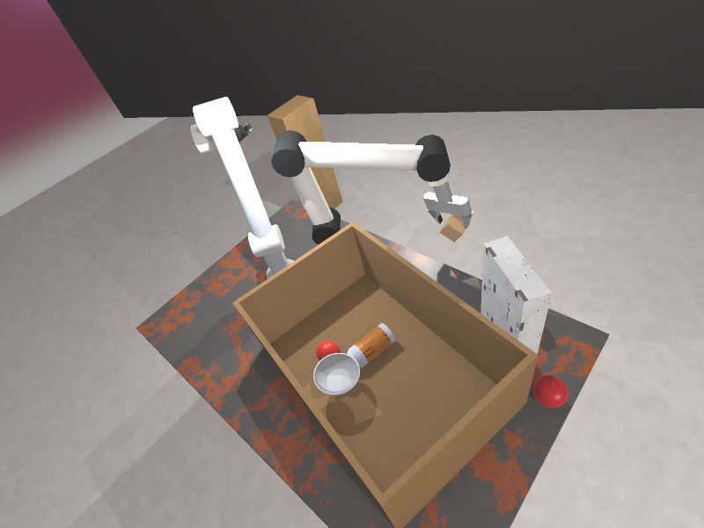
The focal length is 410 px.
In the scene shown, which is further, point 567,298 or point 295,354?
point 567,298

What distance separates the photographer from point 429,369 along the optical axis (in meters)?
1.042

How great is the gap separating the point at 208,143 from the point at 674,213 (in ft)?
8.006

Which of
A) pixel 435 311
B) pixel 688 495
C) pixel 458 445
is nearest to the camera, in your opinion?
pixel 458 445

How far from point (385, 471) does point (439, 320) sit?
1.227ft

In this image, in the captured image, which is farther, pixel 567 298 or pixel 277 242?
pixel 567 298

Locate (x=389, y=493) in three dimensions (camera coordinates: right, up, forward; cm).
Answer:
(6.2, -38.2, 67.4)

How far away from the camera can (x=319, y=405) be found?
1.037m

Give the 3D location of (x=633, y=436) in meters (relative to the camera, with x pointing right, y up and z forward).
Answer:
(1.079, -0.660, 1.555)

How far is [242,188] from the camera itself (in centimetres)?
114.5

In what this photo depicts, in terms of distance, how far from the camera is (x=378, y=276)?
1212mm

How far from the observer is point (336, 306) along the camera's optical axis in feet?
4.078

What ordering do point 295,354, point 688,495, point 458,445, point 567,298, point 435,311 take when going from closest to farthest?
point 458,445, point 435,311, point 295,354, point 688,495, point 567,298

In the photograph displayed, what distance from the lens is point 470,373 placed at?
1.012m

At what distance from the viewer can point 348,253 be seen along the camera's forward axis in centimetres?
119.9

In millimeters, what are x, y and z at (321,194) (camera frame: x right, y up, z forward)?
(-88, 199, 1168)

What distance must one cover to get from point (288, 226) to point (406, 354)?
726 mm

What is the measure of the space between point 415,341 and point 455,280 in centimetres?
24.1

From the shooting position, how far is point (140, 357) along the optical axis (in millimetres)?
2323

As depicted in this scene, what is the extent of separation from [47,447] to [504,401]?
2322mm

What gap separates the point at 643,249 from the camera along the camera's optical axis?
83.30 inches

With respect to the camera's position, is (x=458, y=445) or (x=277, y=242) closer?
(x=458, y=445)

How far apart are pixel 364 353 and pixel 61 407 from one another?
2.057m
